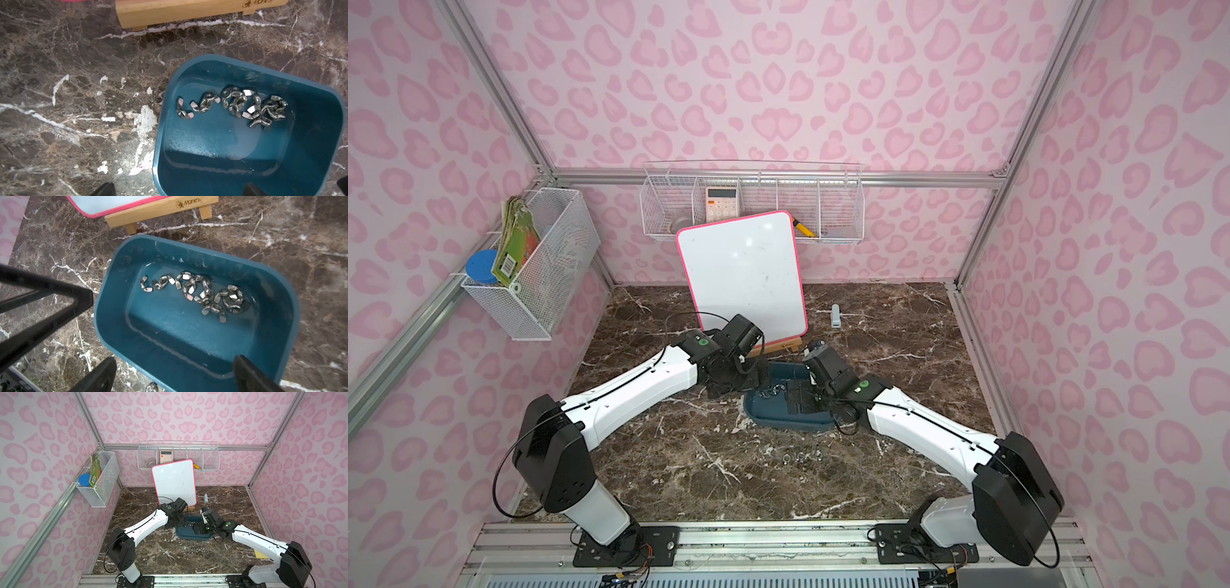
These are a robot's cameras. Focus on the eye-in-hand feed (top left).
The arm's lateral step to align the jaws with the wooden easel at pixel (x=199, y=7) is 21 millimetres right.
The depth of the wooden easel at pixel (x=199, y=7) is 136 millimetres.
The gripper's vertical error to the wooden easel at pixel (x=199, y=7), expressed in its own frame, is 114 millimetres up.
